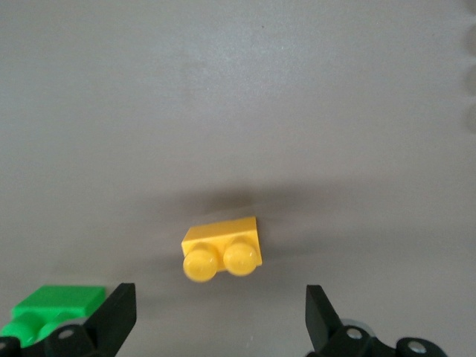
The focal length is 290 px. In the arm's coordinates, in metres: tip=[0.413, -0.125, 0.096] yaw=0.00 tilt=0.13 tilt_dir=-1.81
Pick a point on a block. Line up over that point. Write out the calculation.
Block: at (224, 245)
Spot straight below the gripper: (228, 248)
Error right in the picture ≈ -0.004 m
Error up in the picture ≈ -0.001 m
Picture right, in the arm's axes = (cos(yaw), sin(yaw)) = (cos(0.00), sin(0.00)) = (1.000, 0.000)
Picture up, in the arm's axes = (-sin(yaw), cos(yaw)) = (0.000, 1.000)
Move = error right × picture right + error up × picture up = -0.004 × (1.000, 0.000) + (-0.001) × (0.000, 1.000) = (-0.004, -0.001) m
Goal = tip + move = (0.413, -0.125) + (-0.004, -0.001) = (0.409, -0.126) m
Distance to move = √((-0.004)² + (-0.001)²) = 0.004 m
Lined up before moving (within 0.02 m)? 0.004 < 0.02, so yes
